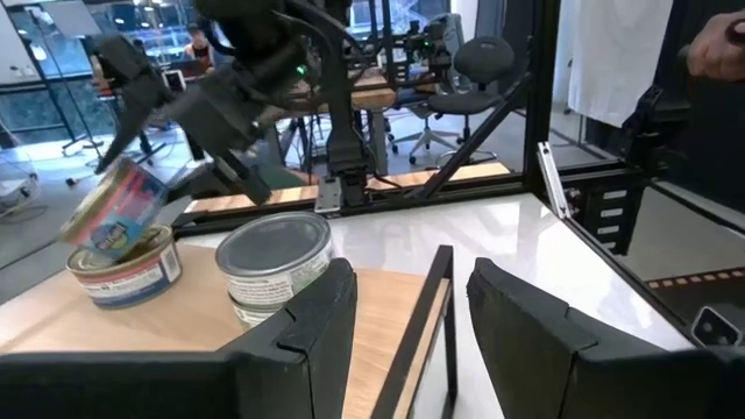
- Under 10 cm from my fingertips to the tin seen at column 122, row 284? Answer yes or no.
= No.
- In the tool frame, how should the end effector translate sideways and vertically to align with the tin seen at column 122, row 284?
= 22.9 cm left, 11.2 cm down.
